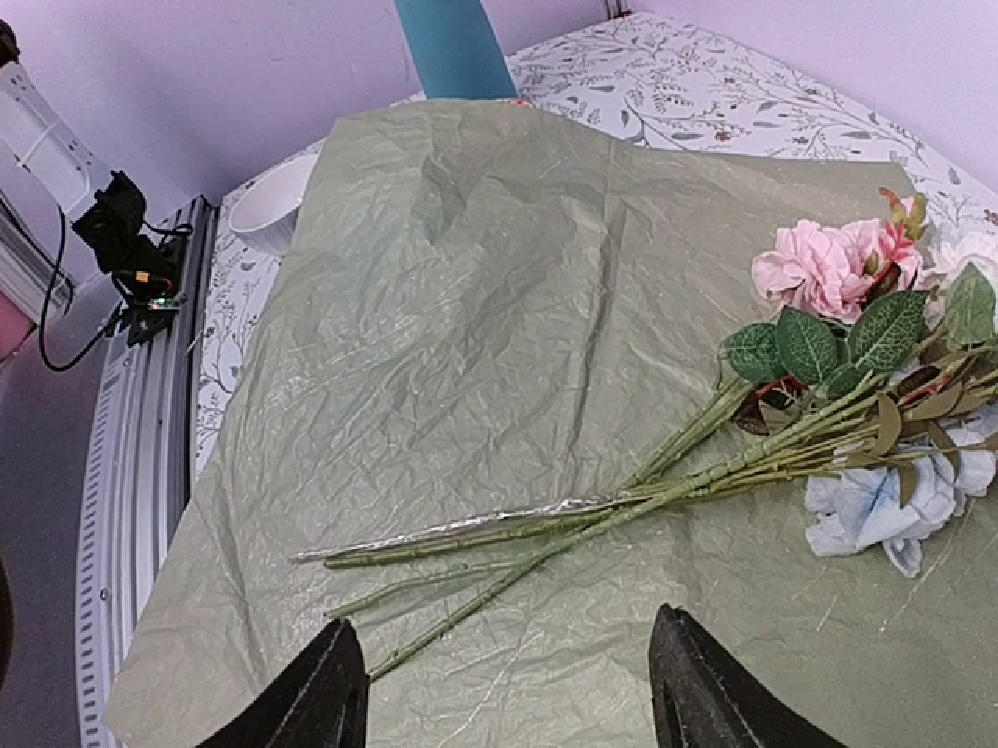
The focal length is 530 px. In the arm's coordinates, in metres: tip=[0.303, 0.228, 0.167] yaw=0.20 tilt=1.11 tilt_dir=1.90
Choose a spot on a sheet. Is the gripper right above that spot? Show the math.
Sheet: at (510, 289)
Going straight down, the gripper lands at: (593, 683)
Offset right in the picture ≈ -0.029 m
Offset up in the picture ≈ 0.238 m
Picture right, in the arm's axes = (cos(yaw), sin(yaw)) = (cos(0.20), sin(0.20)) = (0.980, 0.199)
Picture up, in the arm's axes = (-sin(yaw), cos(yaw)) = (-0.199, 0.980)
Move = offset right × picture right + offset up × picture up = -0.029 × (0.980, 0.199) + 0.238 × (-0.199, 0.980) = (-0.076, 0.227) m
Goal = tip + move = (0.303, 0.228) + (-0.076, 0.227) = (0.227, 0.455) m
Length of the move = √((-0.076)² + 0.227²) = 0.239 m
Lined up (within 0.02 m)? 0.239 ≥ 0.02, so no
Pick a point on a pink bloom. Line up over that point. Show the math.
Pink bloom: at (813, 273)
Going straight down, the gripper lands at: (593, 683)
Offset right in the picture ≈ 0.144 m
Offset up in the picture ≈ 0.174 m
Picture right, in the arm's axes = (cos(yaw), sin(yaw)) = (cos(0.20), sin(0.20)) = (0.980, 0.199)
Picture up, in the arm's axes = (-sin(yaw), cos(yaw)) = (-0.199, 0.980)
Move = offset right × picture right + offset up × picture up = 0.144 × (0.980, 0.199) + 0.174 × (-0.199, 0.980) = (0.106, 0.199) m
Goal = tip + move = (0.303, 0.228) + (0.106, 0.199) = (0.409, 0.427) m
Length of the move = √(0.106² + 0.199²) = 0.225 m
Lined up to begin with (within 0.02 m)? 0.225 ≥ 0.02, so no
